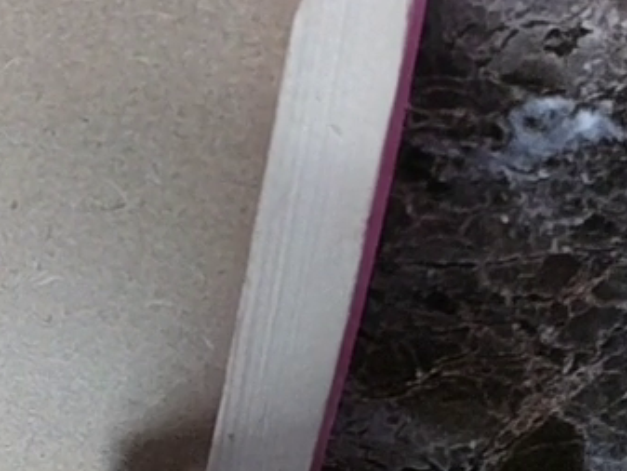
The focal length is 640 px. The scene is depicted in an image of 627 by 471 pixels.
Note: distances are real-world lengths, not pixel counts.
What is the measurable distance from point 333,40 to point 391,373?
52 mm

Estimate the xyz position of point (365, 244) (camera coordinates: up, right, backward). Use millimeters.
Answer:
(-1, 7, -90)

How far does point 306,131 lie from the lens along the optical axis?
0.09 meters

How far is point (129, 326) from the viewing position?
10.3 centimetres

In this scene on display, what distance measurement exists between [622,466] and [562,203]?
0.150ft

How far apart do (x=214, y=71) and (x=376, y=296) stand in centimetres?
4.3

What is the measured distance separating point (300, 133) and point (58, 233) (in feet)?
0.15

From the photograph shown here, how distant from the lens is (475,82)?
91mm

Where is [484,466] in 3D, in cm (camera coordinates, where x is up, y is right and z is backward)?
(-3.8, 2.9, -9.9)

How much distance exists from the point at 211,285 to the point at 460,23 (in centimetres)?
5.6

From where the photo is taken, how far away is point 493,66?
0.09 metres

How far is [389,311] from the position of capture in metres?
0.10

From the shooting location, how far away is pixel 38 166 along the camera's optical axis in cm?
10.1

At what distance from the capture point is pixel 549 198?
0.09 m

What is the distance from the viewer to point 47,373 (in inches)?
4.20

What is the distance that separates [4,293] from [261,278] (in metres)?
0.05

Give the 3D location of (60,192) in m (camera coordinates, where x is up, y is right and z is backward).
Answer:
(0.007, -0.042, -0.101)

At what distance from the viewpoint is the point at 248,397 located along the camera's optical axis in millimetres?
96
